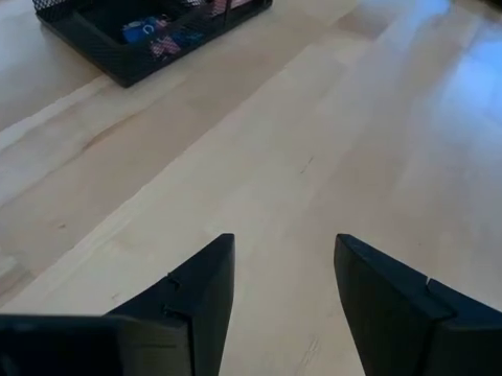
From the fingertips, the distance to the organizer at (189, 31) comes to 24 centimeters.
